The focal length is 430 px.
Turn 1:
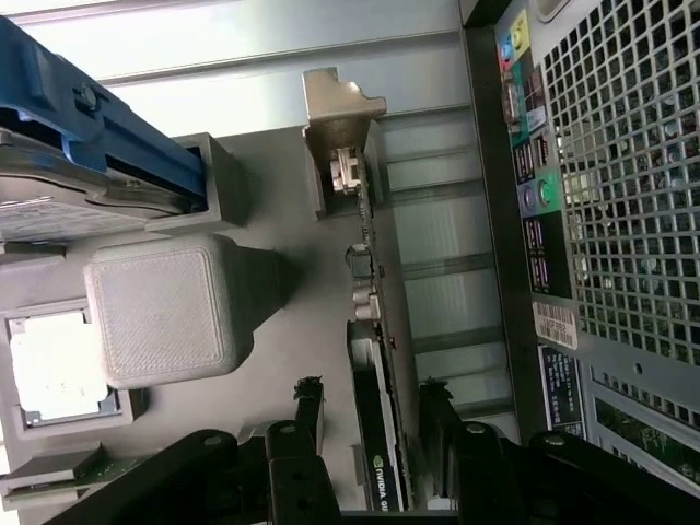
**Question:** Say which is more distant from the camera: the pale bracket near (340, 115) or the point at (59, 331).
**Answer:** The point at (59, 331)

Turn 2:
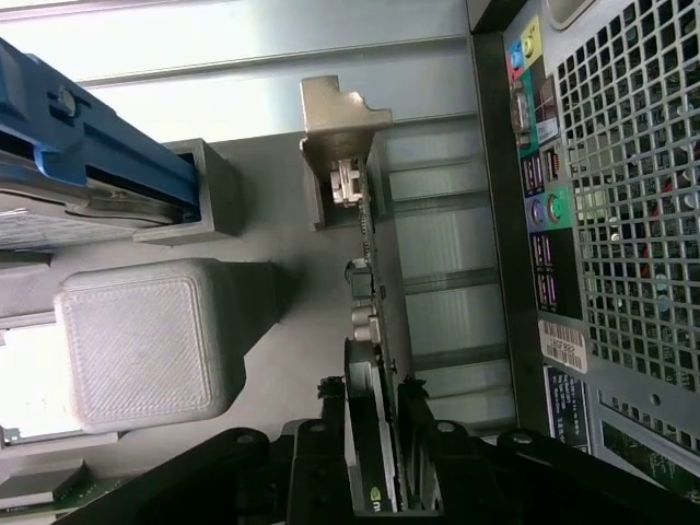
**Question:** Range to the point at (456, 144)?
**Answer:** About 217 mm

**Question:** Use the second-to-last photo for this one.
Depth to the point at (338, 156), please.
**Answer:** About 142 mm

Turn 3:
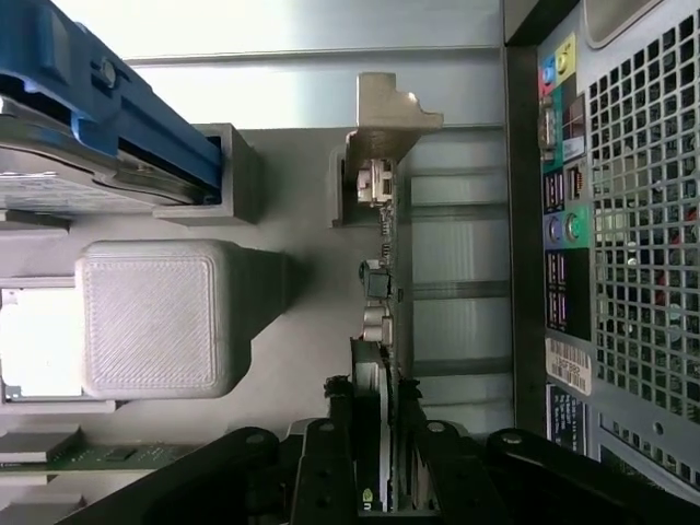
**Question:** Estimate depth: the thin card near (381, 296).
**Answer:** About 146 mm

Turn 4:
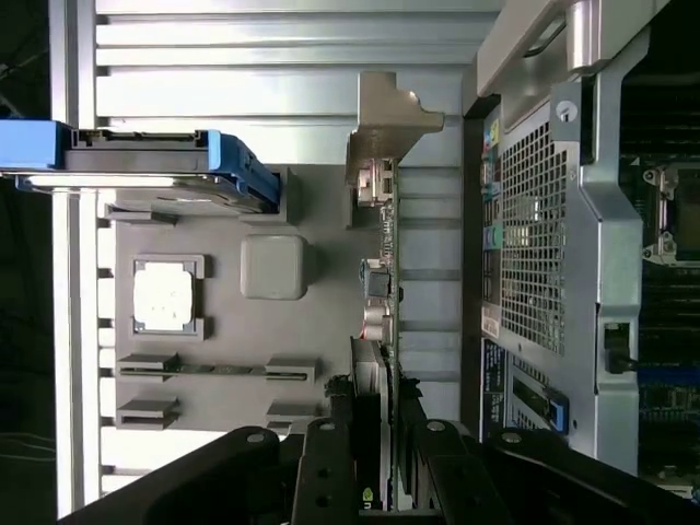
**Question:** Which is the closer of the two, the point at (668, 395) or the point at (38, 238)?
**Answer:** The point at (668, 395)

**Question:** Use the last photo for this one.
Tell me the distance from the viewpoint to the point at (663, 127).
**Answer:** About 305 mm

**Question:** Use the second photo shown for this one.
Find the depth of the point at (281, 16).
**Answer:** About 215 mm

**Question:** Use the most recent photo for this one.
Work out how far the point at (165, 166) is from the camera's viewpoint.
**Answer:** About 181 mm

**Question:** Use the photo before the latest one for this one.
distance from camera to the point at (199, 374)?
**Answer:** About 74 mm

